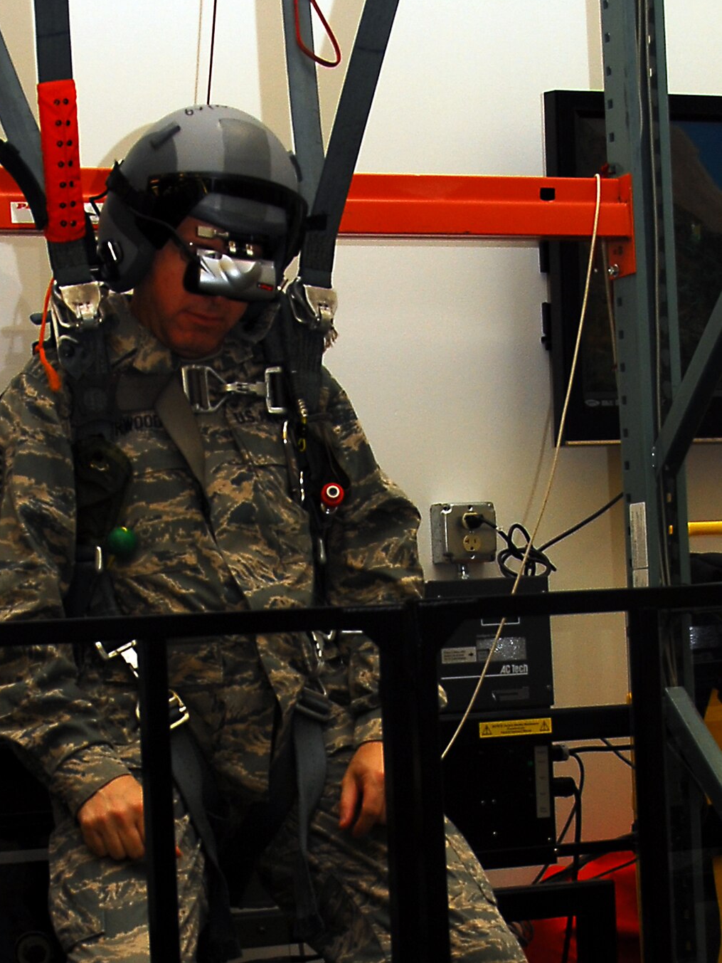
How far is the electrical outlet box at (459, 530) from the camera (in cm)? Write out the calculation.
Edge pixels: (430, 534), (496, 534)
Real size ≈ 13.9 cm
Size in the image = 496 - 430 = 66 px
Focal length ≈ 1380 px
Depth = focal length · real size / size in the image = 1380 · 13.9 / 66 = 290.6 cm
